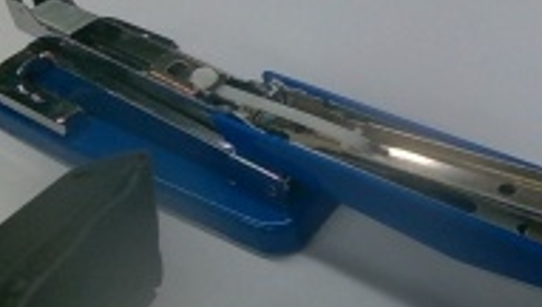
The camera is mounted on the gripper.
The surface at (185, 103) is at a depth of 188 mm.
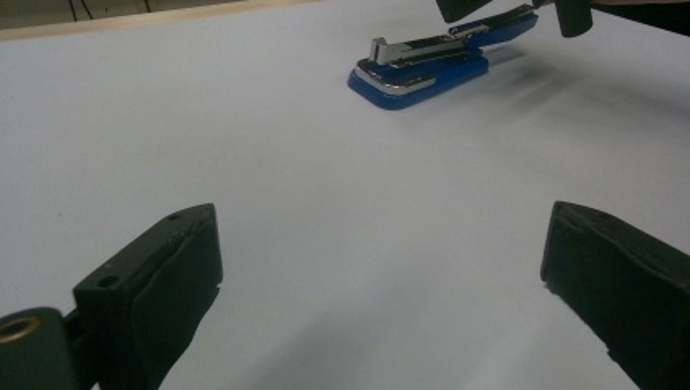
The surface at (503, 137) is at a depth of 254 mm.
